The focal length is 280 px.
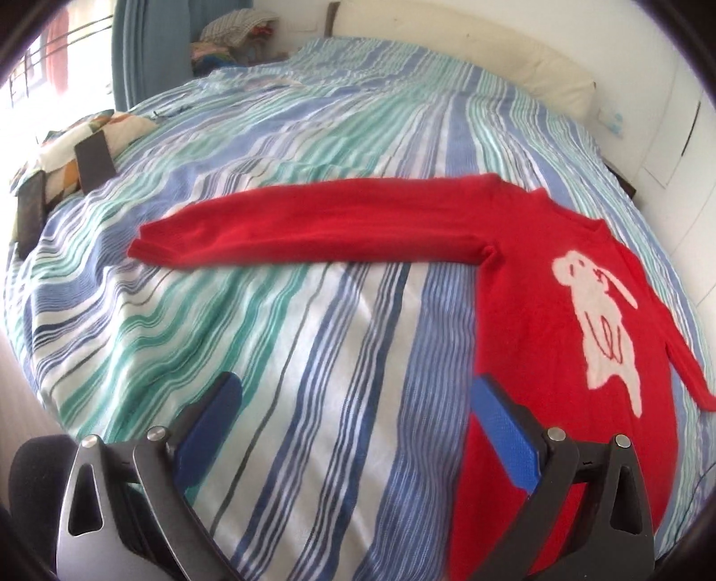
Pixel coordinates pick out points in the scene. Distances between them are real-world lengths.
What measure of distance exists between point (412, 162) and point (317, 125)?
17.3 centimetres

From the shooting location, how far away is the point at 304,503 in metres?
0.103

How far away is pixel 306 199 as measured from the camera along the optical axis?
9.41 inches

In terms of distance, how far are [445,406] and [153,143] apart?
1.806 feet

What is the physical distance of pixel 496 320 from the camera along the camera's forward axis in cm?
18.9

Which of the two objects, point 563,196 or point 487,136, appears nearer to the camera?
point 563,196

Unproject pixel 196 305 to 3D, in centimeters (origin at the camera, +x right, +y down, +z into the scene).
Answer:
(-10.8, 0.6, 16.8)

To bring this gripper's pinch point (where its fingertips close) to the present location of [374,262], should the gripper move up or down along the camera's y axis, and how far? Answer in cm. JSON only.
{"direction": "up", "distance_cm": 6.1}

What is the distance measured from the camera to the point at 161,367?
11.9 centimetres

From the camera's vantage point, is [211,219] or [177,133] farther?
[177,133]

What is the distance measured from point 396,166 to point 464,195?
91 mm

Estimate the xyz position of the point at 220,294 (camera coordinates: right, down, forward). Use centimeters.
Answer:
(-9.3, -0.1, 17.7)

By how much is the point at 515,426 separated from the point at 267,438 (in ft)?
0.373

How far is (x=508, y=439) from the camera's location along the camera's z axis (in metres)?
0.071

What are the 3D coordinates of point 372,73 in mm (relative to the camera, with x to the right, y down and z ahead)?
(79, -923, 868)

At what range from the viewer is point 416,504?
0.361 ft

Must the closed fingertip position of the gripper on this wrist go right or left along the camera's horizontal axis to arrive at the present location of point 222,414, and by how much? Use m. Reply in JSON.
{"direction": "left", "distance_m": 0.046}

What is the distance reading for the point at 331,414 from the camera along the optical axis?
138 millimetres

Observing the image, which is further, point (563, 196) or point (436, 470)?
point (563, 196)

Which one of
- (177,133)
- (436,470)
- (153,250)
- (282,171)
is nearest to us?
(436,470)

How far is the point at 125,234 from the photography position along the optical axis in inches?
7.56

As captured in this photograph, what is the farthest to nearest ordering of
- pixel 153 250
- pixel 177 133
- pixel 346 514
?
pixel 177 133
pixel 153 250
pixel 346 514

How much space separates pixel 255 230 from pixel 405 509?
221mm

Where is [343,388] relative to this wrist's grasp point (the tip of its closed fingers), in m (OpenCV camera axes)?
(-0.006, 0.017, 0.018)

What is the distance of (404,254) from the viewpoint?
214mm

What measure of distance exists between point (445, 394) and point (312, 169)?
0.821 ft

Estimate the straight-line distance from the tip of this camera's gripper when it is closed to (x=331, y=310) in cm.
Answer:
5.7
